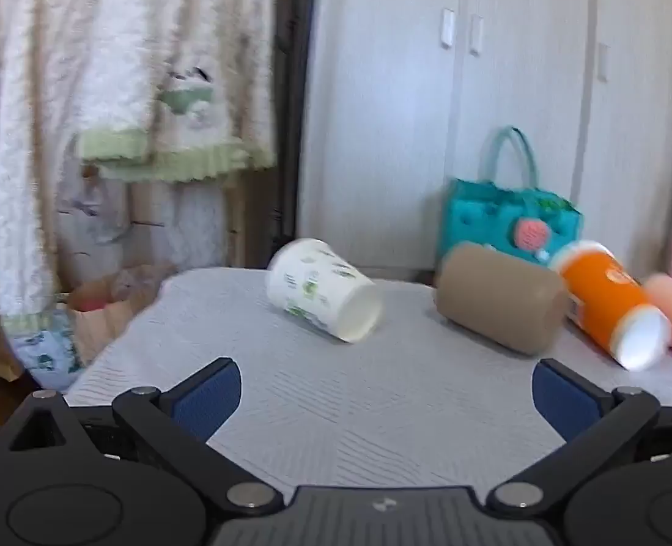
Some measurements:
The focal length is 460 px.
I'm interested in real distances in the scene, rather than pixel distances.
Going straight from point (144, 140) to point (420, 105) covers 64.8 centimetres.
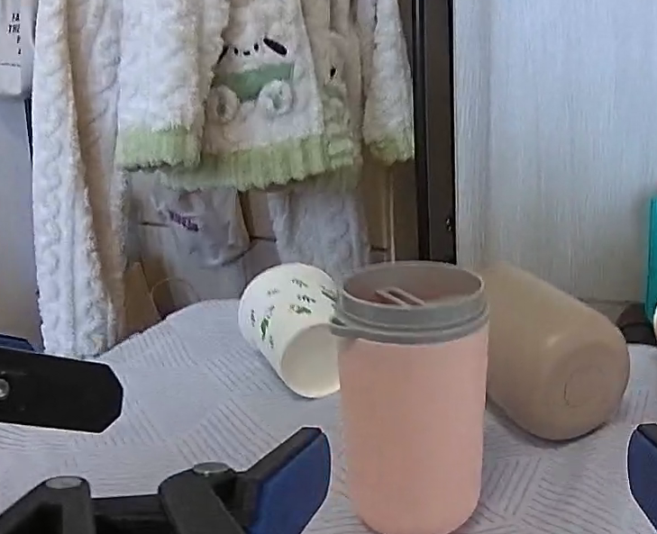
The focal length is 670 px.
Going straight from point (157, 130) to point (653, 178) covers 73.2 centimetres.
